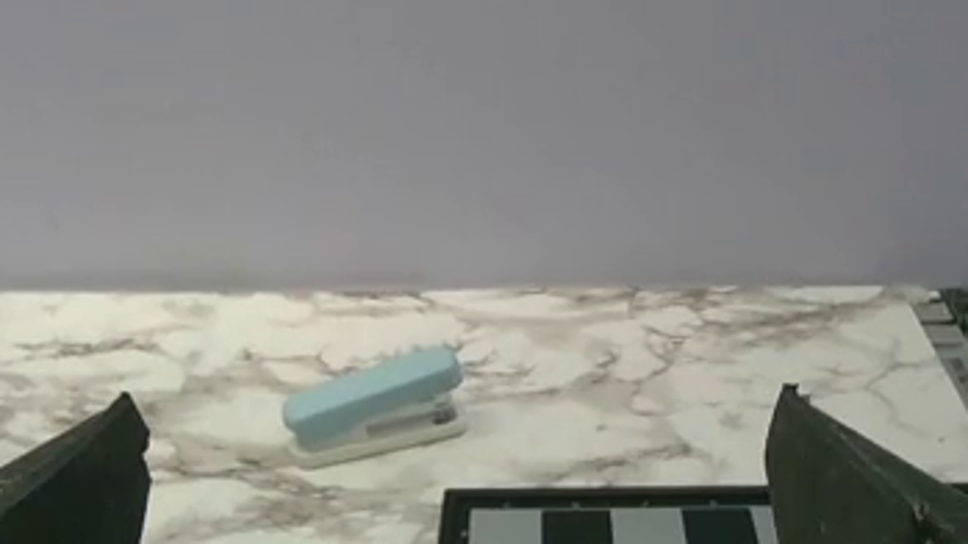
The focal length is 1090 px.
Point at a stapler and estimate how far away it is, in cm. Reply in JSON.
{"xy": [395, 406], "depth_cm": 62.9}
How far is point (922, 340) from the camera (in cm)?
72.8
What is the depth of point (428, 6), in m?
0.712
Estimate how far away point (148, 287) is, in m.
0.827
